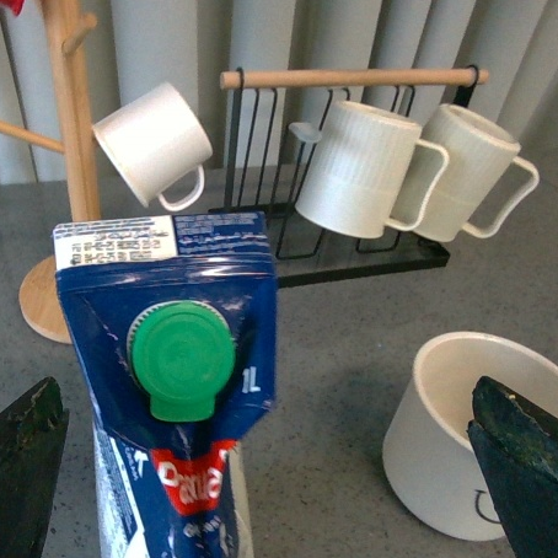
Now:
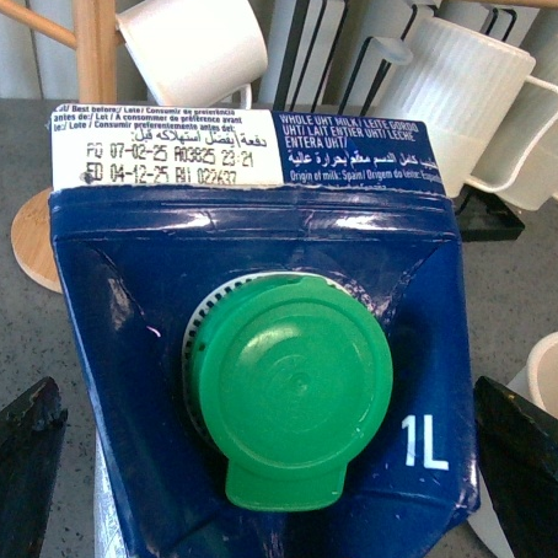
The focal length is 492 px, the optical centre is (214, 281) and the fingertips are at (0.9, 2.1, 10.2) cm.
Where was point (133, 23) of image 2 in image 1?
[105, 133]
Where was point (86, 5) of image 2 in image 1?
[69, 123]
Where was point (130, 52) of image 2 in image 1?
[105, 151]
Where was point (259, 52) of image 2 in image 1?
[203, 144]
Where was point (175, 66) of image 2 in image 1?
[138, 161]
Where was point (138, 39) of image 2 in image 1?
[109, 144]
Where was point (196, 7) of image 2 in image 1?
[150, 118]
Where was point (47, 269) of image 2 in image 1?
[50, 324]
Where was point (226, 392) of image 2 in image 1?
[147, 362]
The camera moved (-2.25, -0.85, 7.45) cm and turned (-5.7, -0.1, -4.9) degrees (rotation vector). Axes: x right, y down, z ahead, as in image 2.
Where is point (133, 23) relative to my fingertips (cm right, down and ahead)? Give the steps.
Same point in image 1: (105, 133)
Lens distortion: small
With the camera's turn undone = (105, 133) rotated by (5.7, 0.1, 4.9) degrees = (118, 69)
Disparity in y = 69 - 23 = 46 px
Pixels from centre = 69 - 281 = -212 px
Depth = (focal length × move down - pixels from centre × move ahead) / disparity = (492 × (-0.85) - (-212) × 7.45) / 46 = (-418.2 - (-1579.4)) / 46 = 1161.2 / 46 = 25.2 cm
Right of the camera = (x - centre x) × depth / focal length = (133 - 214) × 25.2 / 492 = -4.1 cm
Down from the camera = (y - centre y) × depth / focal length = (23 - 281) × 25.2 / 492 = -13.2 cm
Offset = (right, down, depth) - fingertips = (-4.1, -13.2, 25.2) - (0.9, 2.1, 10.2) = (-5.0, -15.3, 15.0) cm
Between the fingers? no
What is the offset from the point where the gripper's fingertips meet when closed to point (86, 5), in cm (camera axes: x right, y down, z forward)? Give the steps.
Same point in image 1: (69, 123)
Lens distortion: small
With the camera's turn undone = (69, 123) rotated by (5.7, 0.1, 4.9) degrees = (81, 55)
Disparity in y = 55 - 5 = 50 px
Pixels from centre = 55 - 281 = -226 px
Depth = (focal length × move down - pixels from centre × move ahead) / disparity = (492 × (-0.85) - (-226) × 7.45) / 50 = (-418.2 - (-1683.7)) / 50 = 1265.5 / 50 = 25.3 cm
Right of the camera ≈ -6.6 cm
Down from the camera ≈ -14.4 cm
Offset = (right, down, depth) - fingertips = (-6.6, -14.4, 25.3) - (0.9, 2.1, 10.2) = (-7.5, -16.5, 15.1) cm
Between the fingers? no
